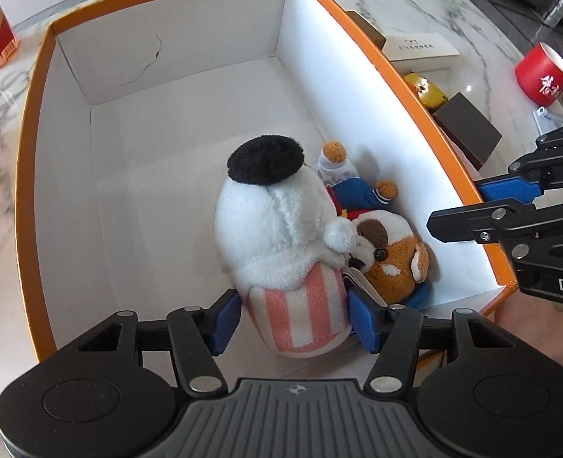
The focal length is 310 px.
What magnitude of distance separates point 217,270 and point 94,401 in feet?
0.565

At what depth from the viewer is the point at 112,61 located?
0.710 feet

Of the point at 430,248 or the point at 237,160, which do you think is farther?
the point at 430,248

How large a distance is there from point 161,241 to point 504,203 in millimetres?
221

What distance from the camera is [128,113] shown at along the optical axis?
0.838 feet

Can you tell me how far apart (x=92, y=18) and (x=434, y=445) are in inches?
11.91

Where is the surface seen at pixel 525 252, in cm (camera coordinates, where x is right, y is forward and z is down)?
(8.5, 8.3, 0.9)

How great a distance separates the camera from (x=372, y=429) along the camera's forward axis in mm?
46

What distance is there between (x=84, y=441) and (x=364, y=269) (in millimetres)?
158

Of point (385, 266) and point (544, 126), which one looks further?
point (544, 126)

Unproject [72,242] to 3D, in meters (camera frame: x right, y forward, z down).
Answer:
(-0.131, 0.159, 0.009)

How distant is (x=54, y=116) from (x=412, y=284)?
0.860 ft

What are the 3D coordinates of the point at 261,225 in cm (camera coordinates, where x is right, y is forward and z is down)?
(-0.9, 13.9, -0.1)

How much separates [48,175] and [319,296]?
169mm

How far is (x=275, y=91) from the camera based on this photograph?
0.283 m

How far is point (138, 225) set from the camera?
0.224 m

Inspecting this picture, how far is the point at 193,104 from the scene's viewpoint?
266 millimetres

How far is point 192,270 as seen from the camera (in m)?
0.219

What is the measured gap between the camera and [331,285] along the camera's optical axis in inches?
5.44

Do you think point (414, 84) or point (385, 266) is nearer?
point (385, 266)

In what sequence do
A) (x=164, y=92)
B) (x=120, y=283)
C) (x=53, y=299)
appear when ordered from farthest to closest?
(x=164, y=92)
(x=120, y=283)
(x=53, y=299)

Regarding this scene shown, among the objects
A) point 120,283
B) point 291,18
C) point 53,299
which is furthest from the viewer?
point 291,18

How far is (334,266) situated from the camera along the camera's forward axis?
14.4 cm
